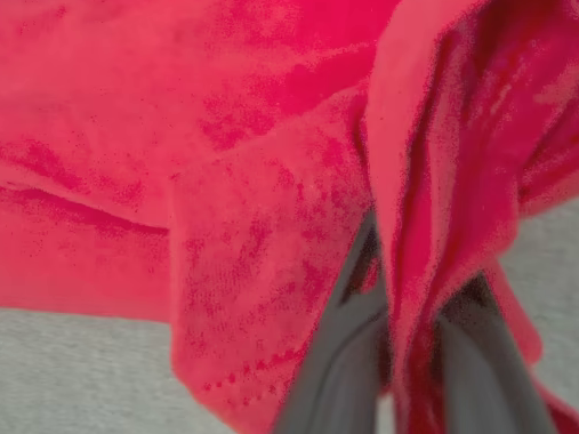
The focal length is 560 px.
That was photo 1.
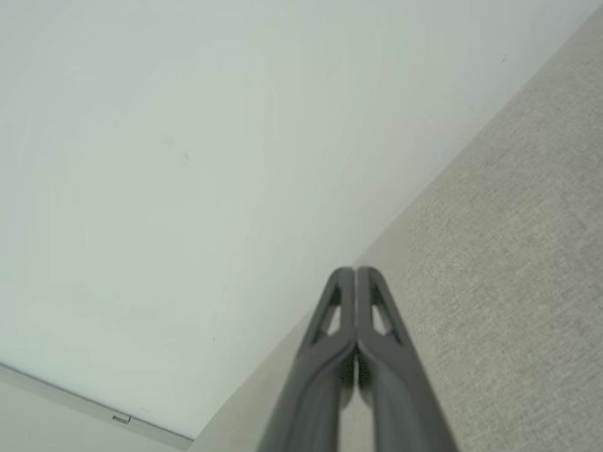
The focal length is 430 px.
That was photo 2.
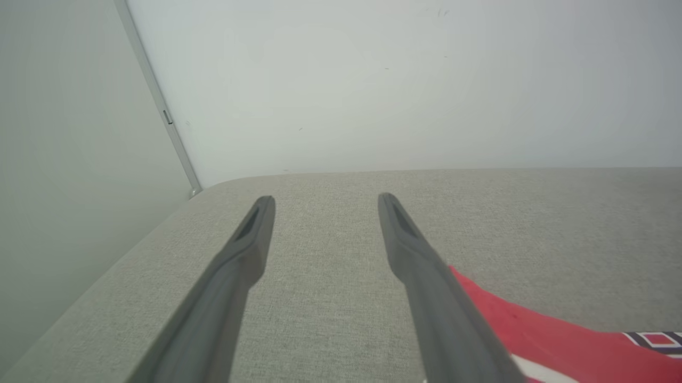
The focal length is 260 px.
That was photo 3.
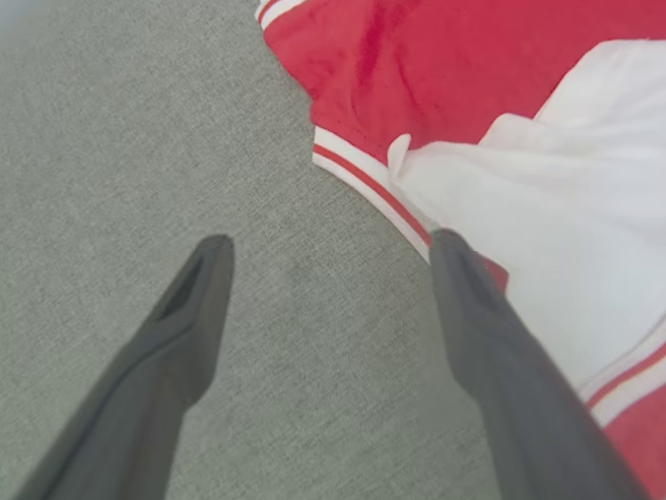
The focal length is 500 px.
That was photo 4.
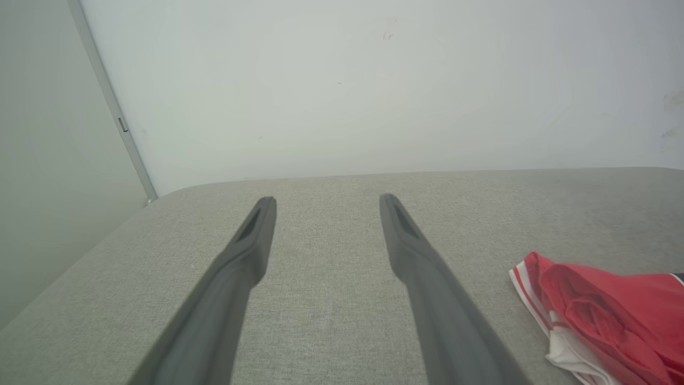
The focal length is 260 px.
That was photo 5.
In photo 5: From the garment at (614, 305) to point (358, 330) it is 18.1 centimetres.
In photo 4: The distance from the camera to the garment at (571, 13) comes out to 19.6 centimetres.
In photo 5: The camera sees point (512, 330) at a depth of 21.4 centimetres.
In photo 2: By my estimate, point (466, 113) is 57.9 centimetres from the camera.
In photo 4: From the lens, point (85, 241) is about 25.9 centimetres away.
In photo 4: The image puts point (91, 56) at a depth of 28.5 centimetres.
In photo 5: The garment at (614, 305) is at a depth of 16.1 centimetres.
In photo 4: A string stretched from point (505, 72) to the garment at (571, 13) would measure 3.7 centimetres.
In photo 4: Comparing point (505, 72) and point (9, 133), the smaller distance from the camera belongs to point (505, 72).
